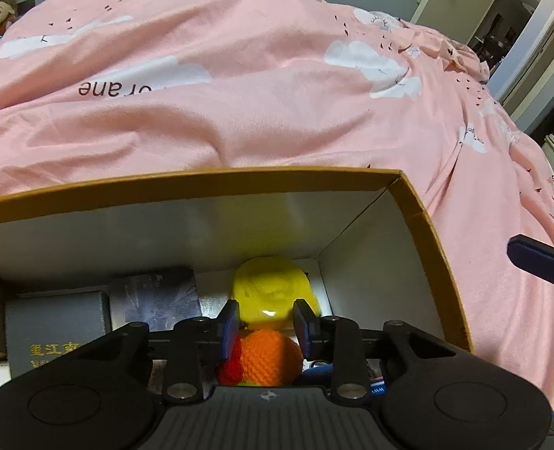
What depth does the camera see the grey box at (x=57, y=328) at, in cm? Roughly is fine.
12 cm.
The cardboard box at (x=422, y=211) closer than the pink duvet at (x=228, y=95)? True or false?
True.
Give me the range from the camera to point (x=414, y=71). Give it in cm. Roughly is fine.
51 cm.
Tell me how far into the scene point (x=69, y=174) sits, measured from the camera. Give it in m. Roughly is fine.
0.19 m.
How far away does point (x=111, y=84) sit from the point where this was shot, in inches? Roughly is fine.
10 in.
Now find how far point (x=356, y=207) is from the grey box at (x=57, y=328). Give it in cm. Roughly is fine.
18 cm.
